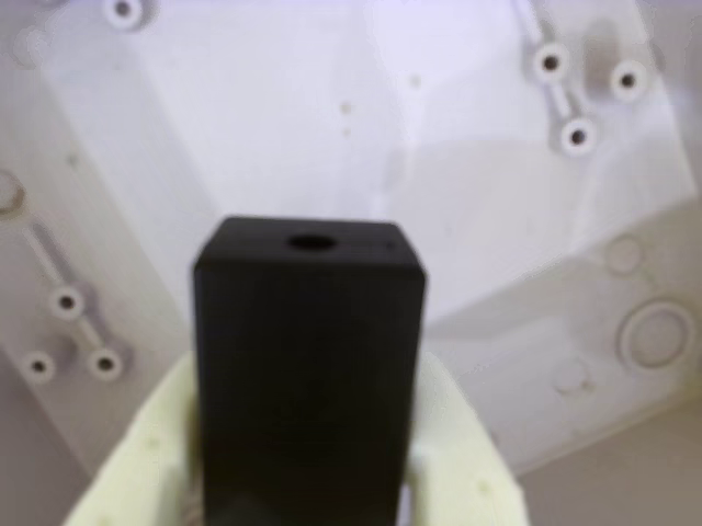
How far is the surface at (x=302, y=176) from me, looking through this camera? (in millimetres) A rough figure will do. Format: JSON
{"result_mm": 172}

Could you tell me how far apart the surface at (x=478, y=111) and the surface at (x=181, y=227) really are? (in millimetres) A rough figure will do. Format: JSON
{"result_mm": 58}

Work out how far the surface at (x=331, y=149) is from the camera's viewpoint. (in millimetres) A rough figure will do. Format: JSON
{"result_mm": 171}

